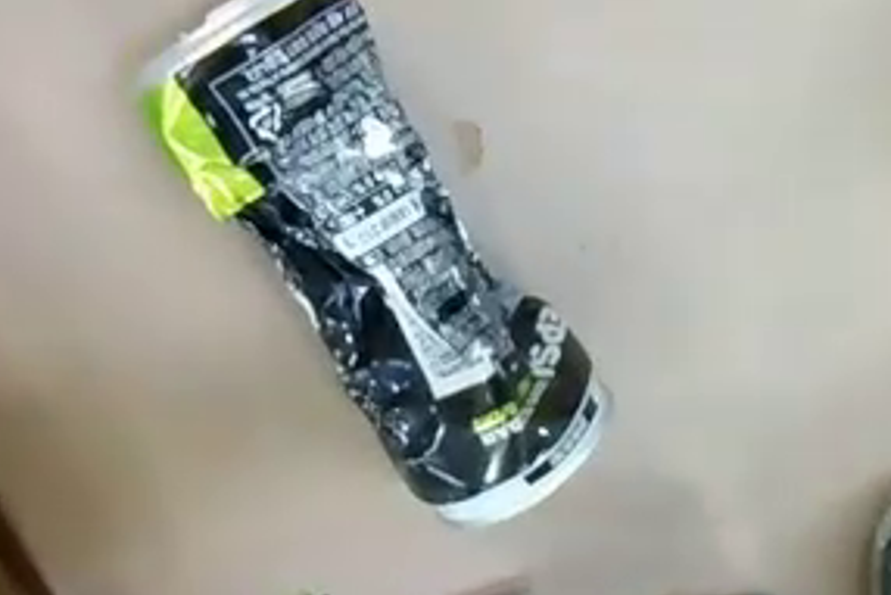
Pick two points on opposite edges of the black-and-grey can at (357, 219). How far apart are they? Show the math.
Actual size ≈ 13.1 cm
Opposite edges: (219, 11), (542, 496)
Apparent size = √((542 - 219)² + (496 - 11)²) = 583 px
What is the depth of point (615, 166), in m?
0.310
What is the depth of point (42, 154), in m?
0.262
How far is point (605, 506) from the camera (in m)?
0.327
